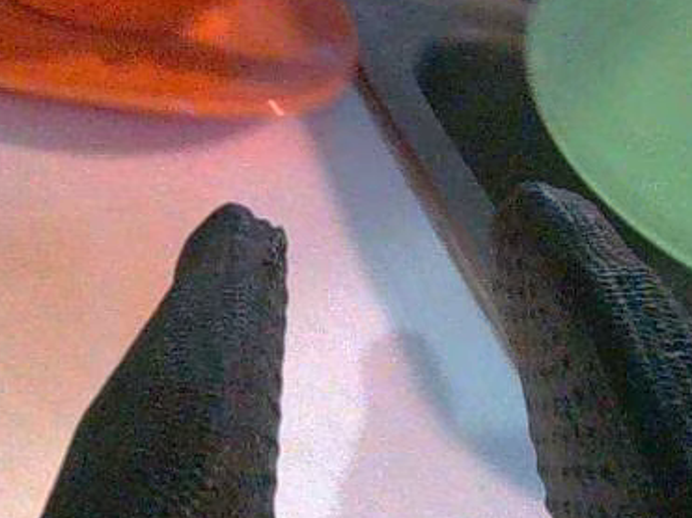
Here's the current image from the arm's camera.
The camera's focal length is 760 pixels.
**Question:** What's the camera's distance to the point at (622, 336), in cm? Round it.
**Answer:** Depth: 7 cm.

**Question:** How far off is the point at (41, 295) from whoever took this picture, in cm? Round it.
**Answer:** The camera is 17 cm from the point at (41, 295).

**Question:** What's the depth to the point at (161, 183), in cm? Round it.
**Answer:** 22 cm from the camera.

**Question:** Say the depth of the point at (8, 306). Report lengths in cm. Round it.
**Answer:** The depth is 16 cm.

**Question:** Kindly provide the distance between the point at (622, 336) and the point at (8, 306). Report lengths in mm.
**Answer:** About 137 mm, straight-line.

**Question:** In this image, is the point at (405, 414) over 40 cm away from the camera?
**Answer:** nope

